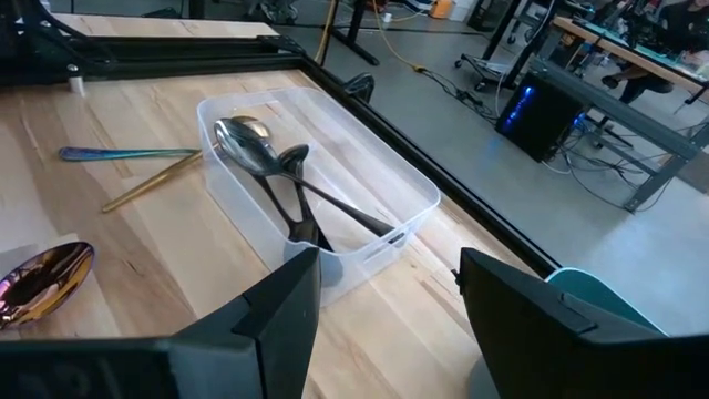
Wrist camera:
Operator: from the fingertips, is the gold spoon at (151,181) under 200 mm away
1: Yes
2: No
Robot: 2: No
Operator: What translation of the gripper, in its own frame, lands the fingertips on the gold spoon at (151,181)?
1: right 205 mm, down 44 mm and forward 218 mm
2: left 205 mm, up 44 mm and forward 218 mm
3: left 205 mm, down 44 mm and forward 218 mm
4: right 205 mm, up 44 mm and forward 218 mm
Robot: 3: left 205 mm, down 44 mm and forward 218 mm
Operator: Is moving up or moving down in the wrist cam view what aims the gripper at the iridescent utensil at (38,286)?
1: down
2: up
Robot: 1: down
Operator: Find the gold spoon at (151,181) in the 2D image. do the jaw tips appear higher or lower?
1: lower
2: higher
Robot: 1: lower
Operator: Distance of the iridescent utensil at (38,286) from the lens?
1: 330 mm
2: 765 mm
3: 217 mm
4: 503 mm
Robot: 3: 217 mm
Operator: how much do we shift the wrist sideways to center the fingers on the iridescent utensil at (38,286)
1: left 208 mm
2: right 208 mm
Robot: 1: left 208 mm
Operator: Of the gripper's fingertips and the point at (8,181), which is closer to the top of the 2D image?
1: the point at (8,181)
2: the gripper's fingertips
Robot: 1: the point at (8,181)
